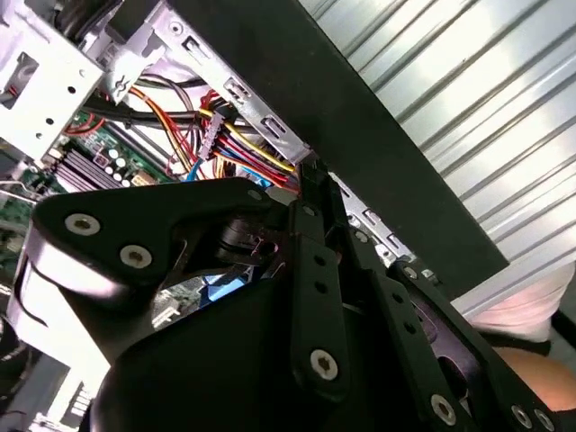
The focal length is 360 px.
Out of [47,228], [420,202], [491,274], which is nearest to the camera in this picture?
[47,228]

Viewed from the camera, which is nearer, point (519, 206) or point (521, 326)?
point (519, 206)

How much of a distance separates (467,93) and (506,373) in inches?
11.78

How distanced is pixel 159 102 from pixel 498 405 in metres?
0.316

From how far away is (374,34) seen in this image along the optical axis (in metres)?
0.296

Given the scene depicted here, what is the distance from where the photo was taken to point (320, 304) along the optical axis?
0.078 meters

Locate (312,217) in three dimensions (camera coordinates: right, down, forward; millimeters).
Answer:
(9, 1, 118)

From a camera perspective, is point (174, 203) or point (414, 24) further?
point (414, 24)

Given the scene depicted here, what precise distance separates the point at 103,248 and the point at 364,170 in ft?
0.417

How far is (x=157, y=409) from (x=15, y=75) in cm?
16.8

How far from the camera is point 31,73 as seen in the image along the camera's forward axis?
6.16 inches

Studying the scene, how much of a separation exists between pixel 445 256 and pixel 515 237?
27.4cm

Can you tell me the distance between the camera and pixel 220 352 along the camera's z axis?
2.59 inches

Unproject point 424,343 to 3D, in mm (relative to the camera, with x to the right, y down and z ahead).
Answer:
(32, 30, 82)

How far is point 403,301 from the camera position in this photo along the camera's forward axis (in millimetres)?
93

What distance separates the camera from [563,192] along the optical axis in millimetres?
379

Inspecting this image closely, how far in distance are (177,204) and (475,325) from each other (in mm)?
528

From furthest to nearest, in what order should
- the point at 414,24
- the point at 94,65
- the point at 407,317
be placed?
the point at 414,24 → the point at 94,65 → the point at 407,317

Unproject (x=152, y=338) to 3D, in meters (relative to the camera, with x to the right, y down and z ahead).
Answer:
(-0.024, 0.022, 0.063)

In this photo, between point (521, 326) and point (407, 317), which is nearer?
point (407, 317)

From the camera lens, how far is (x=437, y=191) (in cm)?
17.6

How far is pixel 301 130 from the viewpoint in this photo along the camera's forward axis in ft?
0.520

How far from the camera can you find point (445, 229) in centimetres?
18.9
